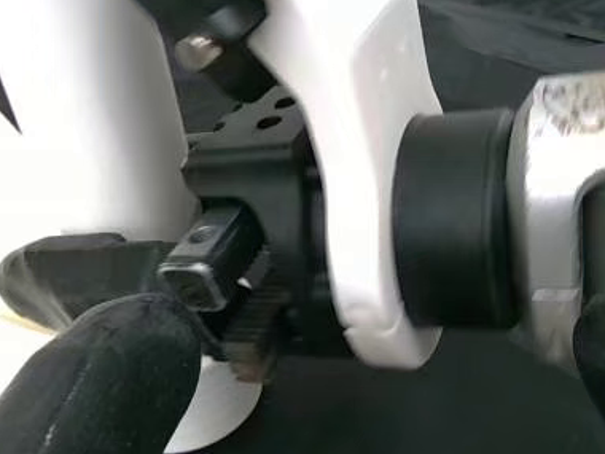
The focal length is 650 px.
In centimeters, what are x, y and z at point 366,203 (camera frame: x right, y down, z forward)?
(1.1, -0.4, 11.3)

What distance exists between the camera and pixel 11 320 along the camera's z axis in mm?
193

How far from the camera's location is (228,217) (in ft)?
0.42

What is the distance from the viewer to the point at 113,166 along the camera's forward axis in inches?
5.89

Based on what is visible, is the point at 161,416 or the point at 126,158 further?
the point at 126,158

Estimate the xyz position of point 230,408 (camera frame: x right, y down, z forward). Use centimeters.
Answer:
(-2.0, 5.1, 18.0)

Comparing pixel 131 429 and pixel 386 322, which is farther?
pixel 386 322

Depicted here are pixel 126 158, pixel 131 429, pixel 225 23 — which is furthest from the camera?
pixel 126 158

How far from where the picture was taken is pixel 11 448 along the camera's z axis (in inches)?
2.37

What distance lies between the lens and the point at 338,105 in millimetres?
107

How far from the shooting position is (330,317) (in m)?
0.13

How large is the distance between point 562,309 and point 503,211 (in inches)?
0.78

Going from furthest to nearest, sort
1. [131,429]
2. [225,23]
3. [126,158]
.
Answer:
[126,158]
[225,23]
[131,429]

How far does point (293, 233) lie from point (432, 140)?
0.03m

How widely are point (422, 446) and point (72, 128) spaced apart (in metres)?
0.12

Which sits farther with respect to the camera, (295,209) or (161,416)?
(295,209)

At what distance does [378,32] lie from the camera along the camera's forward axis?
11.2 centimetres

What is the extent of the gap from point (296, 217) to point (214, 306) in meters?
0.02

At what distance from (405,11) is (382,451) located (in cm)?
11.6

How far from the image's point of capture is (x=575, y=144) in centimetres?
10.4

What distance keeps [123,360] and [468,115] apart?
78mm

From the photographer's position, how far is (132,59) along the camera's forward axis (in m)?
0.14

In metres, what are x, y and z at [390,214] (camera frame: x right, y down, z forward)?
(0.016, -0.002, 0.117)
